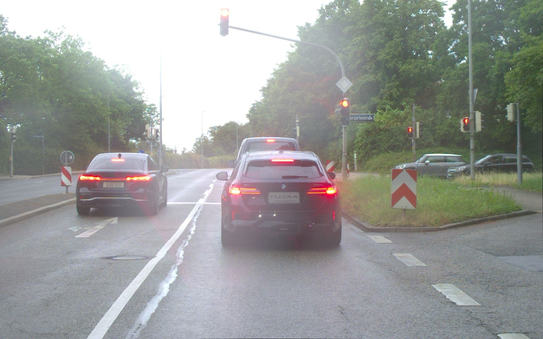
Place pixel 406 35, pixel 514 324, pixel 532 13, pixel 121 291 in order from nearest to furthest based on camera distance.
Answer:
pixel 514 324
pixel 121 291
pixel 532 13
pixel 406 35

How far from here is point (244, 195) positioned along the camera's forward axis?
47.5 feet

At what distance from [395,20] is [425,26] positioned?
8.28 ft

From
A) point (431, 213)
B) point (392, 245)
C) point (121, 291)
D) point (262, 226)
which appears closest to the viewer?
point (121, 291)

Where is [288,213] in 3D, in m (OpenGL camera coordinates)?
(0.28, -0.71, -14.45)

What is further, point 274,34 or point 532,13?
point 532,13

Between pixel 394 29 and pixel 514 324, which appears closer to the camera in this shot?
pixel 514 324

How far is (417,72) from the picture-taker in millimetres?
67361

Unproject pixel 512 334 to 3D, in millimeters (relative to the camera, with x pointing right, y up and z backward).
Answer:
(2065, -1427, -8234)

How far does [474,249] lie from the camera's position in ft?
48.6

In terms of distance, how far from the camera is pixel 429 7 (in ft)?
228

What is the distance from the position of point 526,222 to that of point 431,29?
51.5 m

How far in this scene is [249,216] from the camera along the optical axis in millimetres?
14476

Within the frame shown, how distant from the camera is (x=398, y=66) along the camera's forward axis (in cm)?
6873

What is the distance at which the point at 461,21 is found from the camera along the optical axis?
64.2m

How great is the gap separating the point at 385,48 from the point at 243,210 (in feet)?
203

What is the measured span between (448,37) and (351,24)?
14635 mm

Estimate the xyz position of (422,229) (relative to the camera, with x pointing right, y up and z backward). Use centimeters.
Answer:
(282, -117, -1790)

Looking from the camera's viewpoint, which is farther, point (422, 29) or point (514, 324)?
point (422, 29)

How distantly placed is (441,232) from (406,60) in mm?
52092

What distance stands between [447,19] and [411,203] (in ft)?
181

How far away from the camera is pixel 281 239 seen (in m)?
14.5

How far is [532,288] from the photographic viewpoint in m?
11.0
